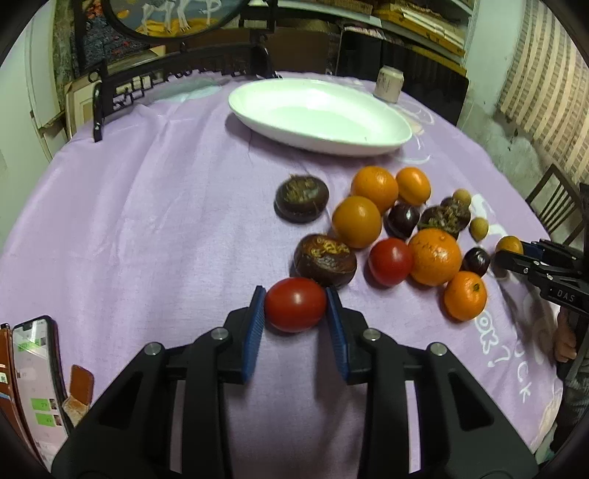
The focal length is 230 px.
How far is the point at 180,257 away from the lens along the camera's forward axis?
0.14 meters

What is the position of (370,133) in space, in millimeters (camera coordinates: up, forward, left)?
(142, 286, -108)

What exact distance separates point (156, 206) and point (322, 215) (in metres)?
0.14

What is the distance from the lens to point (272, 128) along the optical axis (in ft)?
0.66

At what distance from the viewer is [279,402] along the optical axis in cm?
9.5

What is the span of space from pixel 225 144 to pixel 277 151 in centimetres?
5.9

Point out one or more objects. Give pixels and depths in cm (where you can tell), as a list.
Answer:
- pale cup (388, 83): 42.1 cm
- red tomato (295, 310): 10.5 cm
- white oval dish (320, 114): 30.9 cm
- phone (35, 372)
- chair (556, 203)

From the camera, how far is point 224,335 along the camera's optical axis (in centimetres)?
7.4

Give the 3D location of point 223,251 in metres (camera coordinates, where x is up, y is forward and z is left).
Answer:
(-0.011, 0.149, 0.048)

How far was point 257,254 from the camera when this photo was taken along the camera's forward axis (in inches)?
5.96

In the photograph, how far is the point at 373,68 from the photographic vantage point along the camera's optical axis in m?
1.96

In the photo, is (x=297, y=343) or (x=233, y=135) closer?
(x=297, y=343)

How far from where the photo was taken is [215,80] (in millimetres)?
383

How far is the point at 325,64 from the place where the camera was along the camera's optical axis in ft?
3.04

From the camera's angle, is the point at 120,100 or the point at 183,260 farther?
the point at 120,100

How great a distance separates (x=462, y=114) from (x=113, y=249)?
190.8 centimetres

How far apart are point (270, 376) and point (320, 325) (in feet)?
0.14

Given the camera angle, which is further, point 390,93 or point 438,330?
point 390,93
